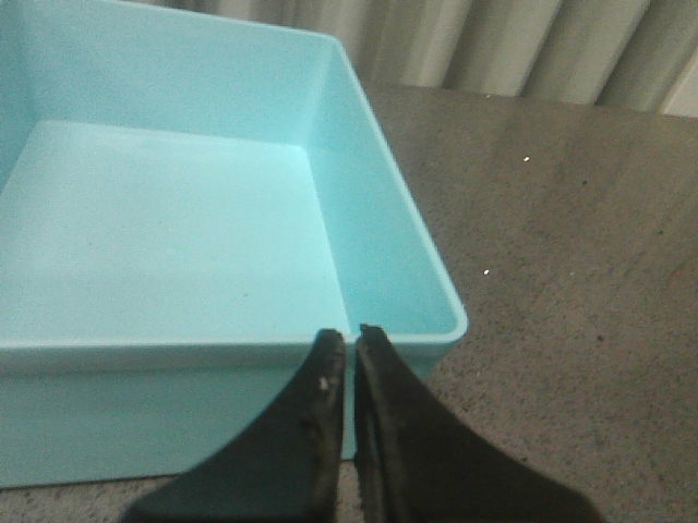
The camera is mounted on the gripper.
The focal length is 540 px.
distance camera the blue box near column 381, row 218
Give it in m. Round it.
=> About 0.31 meters
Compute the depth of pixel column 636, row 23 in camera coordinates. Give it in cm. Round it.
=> About 71 centimeters
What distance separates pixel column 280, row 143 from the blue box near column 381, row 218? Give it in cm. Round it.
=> About 20 centimeters
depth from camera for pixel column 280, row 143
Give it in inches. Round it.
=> About 19 inches
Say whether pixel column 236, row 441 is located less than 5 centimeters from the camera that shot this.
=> No
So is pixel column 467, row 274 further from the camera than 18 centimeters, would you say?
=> Yes
